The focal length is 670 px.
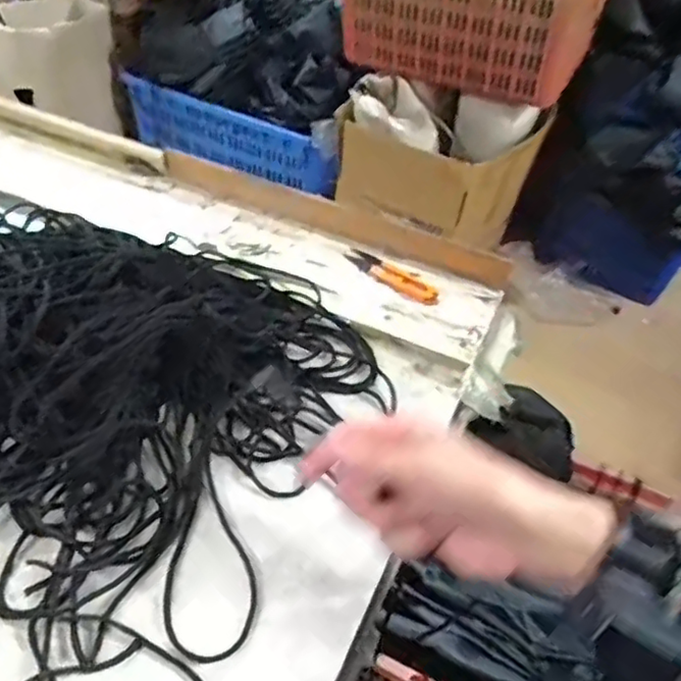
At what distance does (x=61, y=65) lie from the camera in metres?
1.576

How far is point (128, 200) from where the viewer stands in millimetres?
671

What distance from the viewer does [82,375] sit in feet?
1.462

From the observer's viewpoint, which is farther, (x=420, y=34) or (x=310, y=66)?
(x=310, y=66)

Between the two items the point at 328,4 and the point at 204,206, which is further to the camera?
the point at 328,4

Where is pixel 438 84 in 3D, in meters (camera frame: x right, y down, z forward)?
(0.217, -0.566, 1.473)

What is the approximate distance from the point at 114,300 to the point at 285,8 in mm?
1561

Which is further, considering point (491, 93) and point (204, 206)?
point (491, 93)

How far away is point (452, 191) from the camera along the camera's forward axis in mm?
1408

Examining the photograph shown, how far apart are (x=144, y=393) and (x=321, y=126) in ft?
3.615

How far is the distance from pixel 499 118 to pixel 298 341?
1067 mm

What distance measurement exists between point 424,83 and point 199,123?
22.42 inches

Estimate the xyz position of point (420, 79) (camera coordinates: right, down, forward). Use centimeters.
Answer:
(17.6, -57.6, 147.0)

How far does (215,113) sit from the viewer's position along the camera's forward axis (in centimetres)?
163.1

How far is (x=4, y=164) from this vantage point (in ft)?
2.340

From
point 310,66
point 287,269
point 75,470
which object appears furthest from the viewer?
point 310,66

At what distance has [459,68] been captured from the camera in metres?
1.402

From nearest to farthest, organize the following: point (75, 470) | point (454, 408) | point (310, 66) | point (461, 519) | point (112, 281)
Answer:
1. point (461, 519)
2. point (75, 470)
3. point (112, 281)
4. point (454, 408)
5. point (310, 66)

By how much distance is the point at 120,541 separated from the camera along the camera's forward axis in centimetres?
40.9

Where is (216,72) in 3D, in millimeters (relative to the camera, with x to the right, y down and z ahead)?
(-291, -629, 1568)

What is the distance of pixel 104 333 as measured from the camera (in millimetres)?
460

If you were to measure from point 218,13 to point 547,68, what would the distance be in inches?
31.10

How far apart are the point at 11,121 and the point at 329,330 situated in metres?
0.460
